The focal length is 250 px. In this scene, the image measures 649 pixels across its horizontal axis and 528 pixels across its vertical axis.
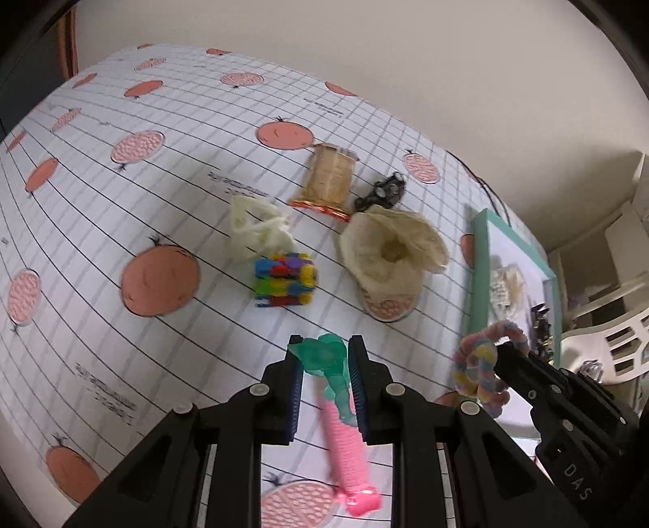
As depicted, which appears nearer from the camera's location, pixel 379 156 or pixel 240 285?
pixel 240 285

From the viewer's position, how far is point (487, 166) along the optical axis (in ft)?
1.356

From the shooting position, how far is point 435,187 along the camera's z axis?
1.032 ft

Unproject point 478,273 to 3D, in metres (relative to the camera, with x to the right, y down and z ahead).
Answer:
(0.188, -0.007, 0.261)

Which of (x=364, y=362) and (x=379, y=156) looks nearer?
(x=364, y=362)

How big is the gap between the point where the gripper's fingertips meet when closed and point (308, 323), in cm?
6.2

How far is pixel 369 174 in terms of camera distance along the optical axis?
0.277m

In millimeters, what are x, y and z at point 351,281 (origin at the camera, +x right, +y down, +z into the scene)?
(24, 2, 216)

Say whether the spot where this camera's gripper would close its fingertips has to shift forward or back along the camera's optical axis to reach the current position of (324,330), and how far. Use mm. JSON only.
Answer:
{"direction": "forward", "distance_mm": 63}

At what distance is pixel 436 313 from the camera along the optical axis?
0.766ft

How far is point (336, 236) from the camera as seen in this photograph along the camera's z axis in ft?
0.749

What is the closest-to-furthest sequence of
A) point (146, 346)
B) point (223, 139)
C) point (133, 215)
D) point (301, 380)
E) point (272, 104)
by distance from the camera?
point (301, 380) → point (146, 346) → point (133, 215) → point (223, 139) → point (272, 104)

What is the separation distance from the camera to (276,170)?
0.777 feet

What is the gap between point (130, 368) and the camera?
0.135m

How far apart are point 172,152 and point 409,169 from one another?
11.83 inches

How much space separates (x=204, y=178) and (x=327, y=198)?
12.3 cm

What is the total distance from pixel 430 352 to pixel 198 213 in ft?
0.813

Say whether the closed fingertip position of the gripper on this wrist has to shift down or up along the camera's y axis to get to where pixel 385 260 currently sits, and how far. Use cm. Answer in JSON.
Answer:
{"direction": "up", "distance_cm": 5.2}

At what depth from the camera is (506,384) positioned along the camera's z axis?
0.103 meters

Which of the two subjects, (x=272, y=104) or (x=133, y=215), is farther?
(x=272, y=104)

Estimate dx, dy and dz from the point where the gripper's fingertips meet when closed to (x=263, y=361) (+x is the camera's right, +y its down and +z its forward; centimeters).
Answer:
(-4.3, 2.5, 4.0)

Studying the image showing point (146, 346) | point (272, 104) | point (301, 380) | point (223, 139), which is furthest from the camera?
point (272, 104)

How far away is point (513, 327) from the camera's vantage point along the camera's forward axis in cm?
10.7

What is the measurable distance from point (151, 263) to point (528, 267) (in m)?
0.524

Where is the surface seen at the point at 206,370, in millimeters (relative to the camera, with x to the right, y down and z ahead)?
(-84, 65, 155)

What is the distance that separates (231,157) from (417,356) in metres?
0.270

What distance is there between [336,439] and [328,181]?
21.5 centimetres
